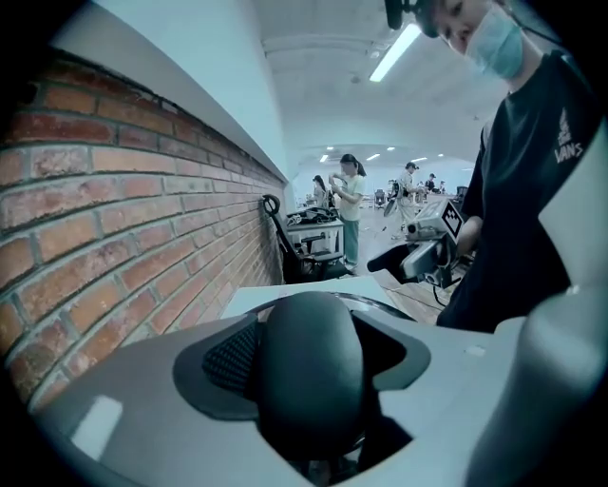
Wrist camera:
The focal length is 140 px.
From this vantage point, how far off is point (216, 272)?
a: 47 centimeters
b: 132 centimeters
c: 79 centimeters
a
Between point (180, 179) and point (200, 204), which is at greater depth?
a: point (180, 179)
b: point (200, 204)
b
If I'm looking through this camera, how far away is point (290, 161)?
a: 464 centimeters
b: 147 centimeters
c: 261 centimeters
c
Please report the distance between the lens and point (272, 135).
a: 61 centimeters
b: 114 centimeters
b
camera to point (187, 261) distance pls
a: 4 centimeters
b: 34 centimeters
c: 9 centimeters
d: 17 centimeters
b
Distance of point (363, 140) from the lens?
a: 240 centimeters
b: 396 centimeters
a
